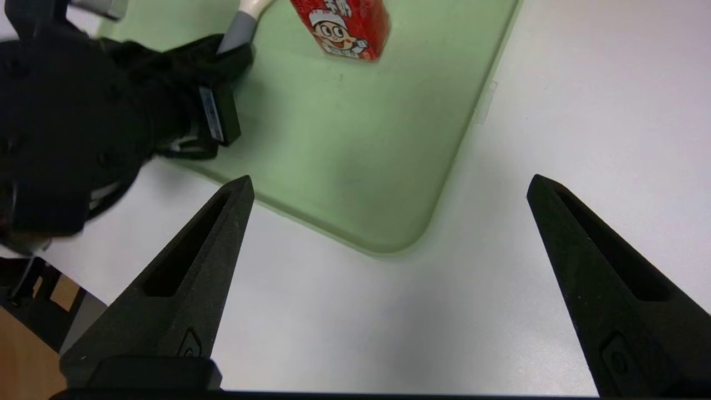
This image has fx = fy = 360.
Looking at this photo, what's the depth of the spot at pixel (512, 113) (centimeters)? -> 24.1
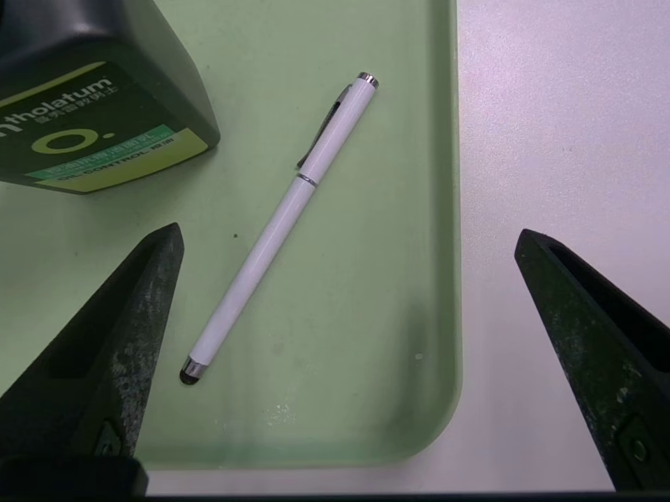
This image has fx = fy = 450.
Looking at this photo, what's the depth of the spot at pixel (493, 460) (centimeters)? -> 18.5
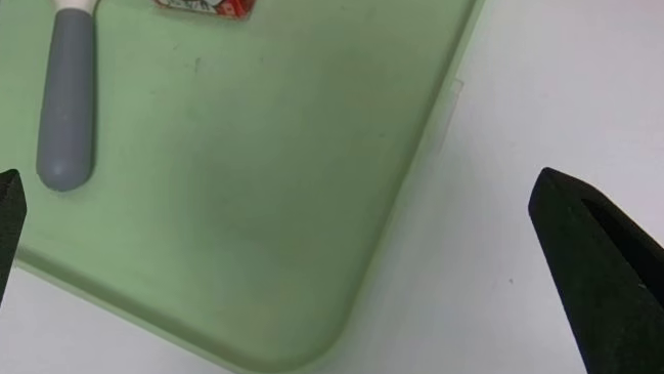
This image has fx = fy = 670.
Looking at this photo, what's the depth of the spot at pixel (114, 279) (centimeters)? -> 27.9
